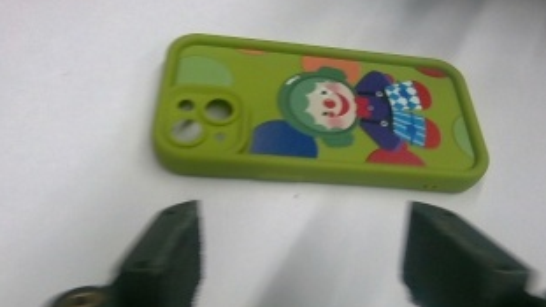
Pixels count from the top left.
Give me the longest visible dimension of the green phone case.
5.9 inches.

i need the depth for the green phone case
6.9 inches.

